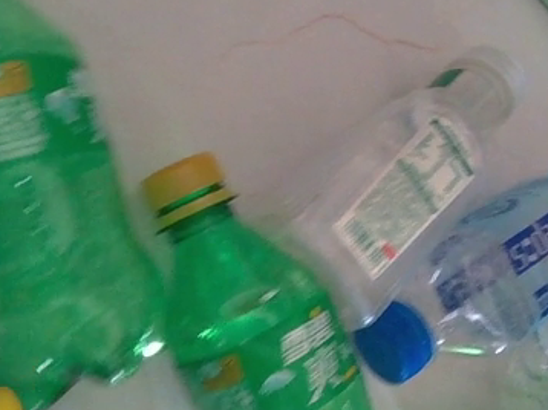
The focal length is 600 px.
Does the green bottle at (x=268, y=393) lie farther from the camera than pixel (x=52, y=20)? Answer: nope
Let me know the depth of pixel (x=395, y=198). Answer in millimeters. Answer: 225 millimeters
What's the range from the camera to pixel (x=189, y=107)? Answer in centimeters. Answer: 25.8 centimeters
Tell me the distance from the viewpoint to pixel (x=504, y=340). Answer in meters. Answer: 0.248 meters
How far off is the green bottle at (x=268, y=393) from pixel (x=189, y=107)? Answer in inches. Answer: 4.9 inches
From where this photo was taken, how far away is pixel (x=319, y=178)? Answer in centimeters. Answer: 22.7 centimeters
